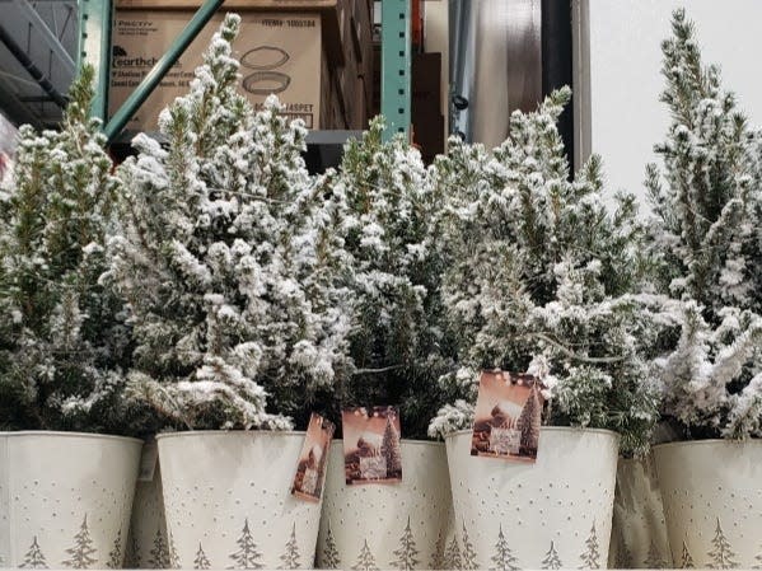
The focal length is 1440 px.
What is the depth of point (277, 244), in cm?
216.6
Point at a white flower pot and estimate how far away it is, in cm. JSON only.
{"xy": [536, 501], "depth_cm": 204.3}
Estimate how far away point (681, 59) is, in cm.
226.2
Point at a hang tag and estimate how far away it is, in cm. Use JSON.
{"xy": [508, 416], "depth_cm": 205.5}
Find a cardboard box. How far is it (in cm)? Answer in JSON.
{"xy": [257, 48], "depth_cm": 369.8}
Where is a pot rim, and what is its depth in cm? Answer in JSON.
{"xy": [551, 430], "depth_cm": 204.9}
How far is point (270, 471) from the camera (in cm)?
209.0
